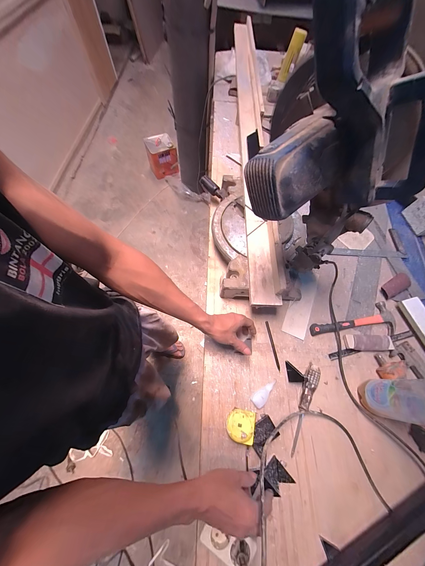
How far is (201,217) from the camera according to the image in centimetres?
173.1

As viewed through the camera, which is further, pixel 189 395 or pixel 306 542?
pixel 189 395

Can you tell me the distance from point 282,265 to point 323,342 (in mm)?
270

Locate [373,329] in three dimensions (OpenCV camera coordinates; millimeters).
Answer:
(492, 141, 617)

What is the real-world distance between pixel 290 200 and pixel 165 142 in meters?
1.82

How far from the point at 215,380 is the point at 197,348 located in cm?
81.5

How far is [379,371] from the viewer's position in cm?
55.1

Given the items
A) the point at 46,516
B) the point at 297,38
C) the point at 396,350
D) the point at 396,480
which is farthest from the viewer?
the point at 297,38

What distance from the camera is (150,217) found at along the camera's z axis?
1730mm

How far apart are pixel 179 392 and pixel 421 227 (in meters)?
1.38

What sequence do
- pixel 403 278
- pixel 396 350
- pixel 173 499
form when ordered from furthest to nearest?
1. pixel 403 278
2. pixel 396 350
3. pixel 173 499

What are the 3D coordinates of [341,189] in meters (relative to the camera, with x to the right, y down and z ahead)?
(0.213, -0.155, 0.334)

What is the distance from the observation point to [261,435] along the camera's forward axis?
0.48 metres

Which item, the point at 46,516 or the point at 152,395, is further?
the point at 152,395

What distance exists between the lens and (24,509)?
0.26 m

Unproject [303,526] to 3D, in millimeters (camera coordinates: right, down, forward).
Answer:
(195, 521, 432)

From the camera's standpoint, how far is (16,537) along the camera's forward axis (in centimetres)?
23.6

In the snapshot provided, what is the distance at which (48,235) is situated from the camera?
26.0cm

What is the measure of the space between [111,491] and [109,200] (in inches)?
76.77

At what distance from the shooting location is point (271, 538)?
1.376ft

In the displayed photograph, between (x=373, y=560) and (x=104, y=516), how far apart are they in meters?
0.53

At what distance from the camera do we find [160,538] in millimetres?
954

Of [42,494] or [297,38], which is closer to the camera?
[42,494]
